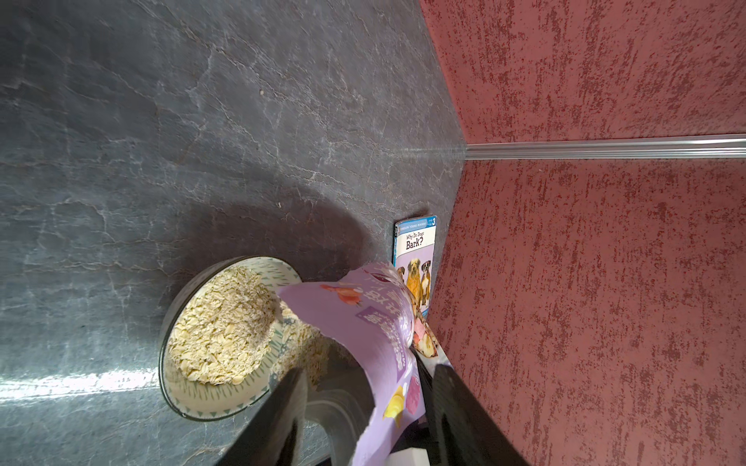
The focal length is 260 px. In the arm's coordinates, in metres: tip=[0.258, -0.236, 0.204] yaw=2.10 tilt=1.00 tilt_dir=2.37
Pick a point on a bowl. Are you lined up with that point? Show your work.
Bowl: pixel (203, 402)
Going straight down, the gripper lands at: (196, 287)
Error right in the image ≈ -0.005 m, after correcting for the viewing angle (in raw pixels, the point is right of the landing spot)
Error up in the image ≈ -0.085 m
Image right, in the arm's axes = (cos(yaw), sin(yaw)) = (cos(2.10), sin(2.10)) = (-0.505, 0.863)
Image up, in the arm's axes = (-sin(yaw), cos(yaw)) = (-0.863, -0.505)
Move = error right * image right + error up * image up = -0.005 * (-0.505, 0.863) + (-0.085) * (-0.863, -0.505) = (0.076, 0.039) m
Goal = tip + move = (0.258, -0.236) + (0.076, 0.039) = (0.334, -0.197) m
Length of the move = sqrt(0.076^2 + 0.039^2) = 0.085 m
Lined up (within 0.02 m)? 0.085 >= 0.02, so no
